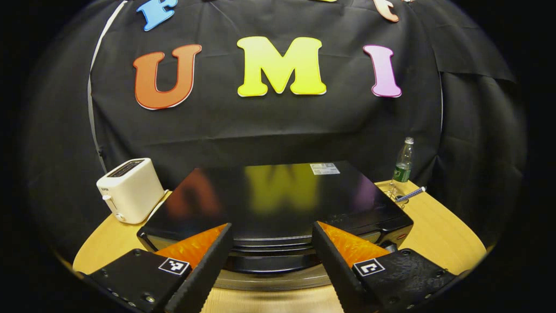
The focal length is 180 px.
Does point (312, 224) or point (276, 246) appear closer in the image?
point (276, 246)

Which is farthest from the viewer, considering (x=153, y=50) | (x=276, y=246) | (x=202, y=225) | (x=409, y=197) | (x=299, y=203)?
(x=153, y=50)

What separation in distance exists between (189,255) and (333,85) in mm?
670

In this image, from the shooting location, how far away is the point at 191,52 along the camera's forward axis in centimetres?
47.7

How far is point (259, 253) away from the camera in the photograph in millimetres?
125

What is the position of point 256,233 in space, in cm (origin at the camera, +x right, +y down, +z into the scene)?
(-2.0, 8.0, 14.3)

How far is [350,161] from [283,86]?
41.2 centimetres

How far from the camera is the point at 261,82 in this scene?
0.555 metres

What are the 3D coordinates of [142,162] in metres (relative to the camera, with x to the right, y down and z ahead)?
(-0.410, 0.023, 0.402)

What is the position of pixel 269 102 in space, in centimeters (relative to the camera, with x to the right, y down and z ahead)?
(-2.9, -21.3, 57.6)

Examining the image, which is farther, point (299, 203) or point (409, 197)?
point (409, 197)

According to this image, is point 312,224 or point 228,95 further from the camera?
point 228,95

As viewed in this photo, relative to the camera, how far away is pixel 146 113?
499mm

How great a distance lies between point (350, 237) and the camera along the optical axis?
10.7cm

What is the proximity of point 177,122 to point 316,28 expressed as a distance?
27.16 inches

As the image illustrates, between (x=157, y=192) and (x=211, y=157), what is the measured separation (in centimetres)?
24.4

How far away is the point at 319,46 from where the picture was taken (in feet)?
1.714

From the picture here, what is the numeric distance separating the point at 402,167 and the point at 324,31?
645mm

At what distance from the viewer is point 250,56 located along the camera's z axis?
1.716 ft

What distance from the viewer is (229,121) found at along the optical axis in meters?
0.576

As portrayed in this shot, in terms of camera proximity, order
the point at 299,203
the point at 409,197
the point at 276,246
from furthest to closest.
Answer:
the point at 409,197 → the point at 299,203 → the point at 276,246

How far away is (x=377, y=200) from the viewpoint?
0.575ft

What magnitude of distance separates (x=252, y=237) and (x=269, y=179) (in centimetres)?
11.2
